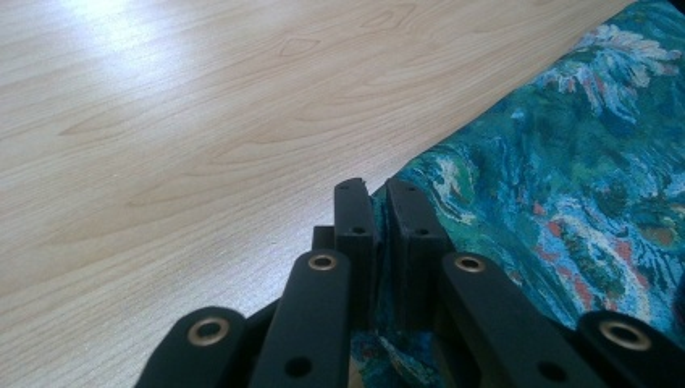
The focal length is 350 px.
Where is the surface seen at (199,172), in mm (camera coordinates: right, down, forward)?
(-67, -10, 165)

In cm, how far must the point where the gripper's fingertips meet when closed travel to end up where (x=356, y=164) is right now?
7.1

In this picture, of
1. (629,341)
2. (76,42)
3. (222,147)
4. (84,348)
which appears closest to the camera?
(629,341)

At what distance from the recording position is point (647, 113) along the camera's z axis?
217 millimetres

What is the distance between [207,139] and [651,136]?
10.10 inches

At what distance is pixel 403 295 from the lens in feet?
0.270

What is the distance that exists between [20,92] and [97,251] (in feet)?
0.349

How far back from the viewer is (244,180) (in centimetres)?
16.6

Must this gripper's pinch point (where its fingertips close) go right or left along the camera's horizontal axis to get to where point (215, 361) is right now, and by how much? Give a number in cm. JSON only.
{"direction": "left", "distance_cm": 3.0}

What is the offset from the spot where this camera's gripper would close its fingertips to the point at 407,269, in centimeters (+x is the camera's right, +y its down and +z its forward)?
(0.5, 1.1, -3.2)

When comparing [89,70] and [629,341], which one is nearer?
[629,341]

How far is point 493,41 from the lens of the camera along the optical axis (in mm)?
262

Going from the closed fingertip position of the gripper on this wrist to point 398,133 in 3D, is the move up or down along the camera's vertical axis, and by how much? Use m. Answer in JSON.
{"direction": "up", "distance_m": 0.040}

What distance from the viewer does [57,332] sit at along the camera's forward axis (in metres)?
0.121

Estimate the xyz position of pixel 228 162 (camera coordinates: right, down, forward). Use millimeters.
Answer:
(-54, -15, 170)

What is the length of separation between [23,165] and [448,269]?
0.185 m

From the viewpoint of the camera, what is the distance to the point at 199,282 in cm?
13.7

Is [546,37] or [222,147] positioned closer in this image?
[222,147]

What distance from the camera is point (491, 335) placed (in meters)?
0.056

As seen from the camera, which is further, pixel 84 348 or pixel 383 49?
pixel 383 49

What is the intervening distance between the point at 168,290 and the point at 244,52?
0.493 feet

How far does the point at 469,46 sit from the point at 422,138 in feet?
0.351

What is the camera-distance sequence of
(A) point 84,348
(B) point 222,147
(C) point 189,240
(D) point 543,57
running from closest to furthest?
(A) point 84,348 → (C) point 189,240 → (B) point 222,147 → (D) point 543,57

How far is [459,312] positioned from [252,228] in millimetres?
107

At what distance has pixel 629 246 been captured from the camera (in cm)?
17.0

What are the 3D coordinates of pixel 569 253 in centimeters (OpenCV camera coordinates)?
(10.9, 2.8, 16.5)

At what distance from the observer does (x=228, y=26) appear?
0.229 metres
